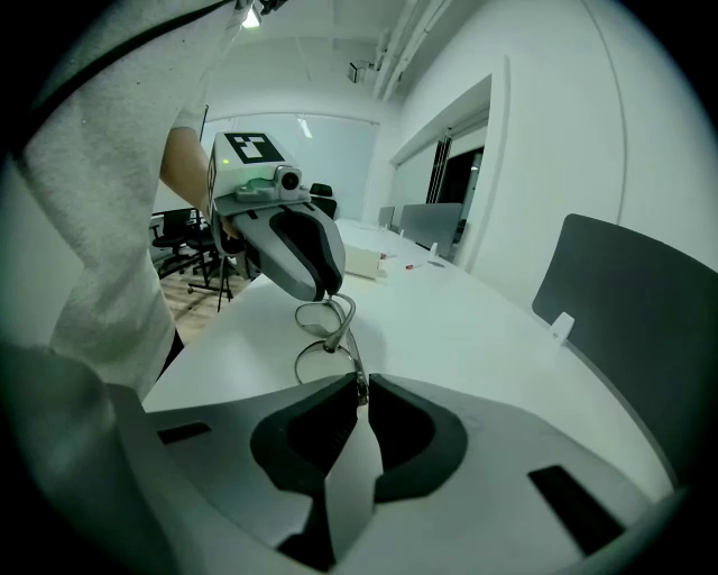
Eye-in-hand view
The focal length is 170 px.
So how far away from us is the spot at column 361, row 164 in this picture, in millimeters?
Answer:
2336 mm
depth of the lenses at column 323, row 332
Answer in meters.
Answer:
0.182 m
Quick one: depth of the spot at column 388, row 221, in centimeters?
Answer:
181.0 cm
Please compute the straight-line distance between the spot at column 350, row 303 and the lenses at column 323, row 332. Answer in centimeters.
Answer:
6.8 cm
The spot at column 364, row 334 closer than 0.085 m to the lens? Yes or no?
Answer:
no
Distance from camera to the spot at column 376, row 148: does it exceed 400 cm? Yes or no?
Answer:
no
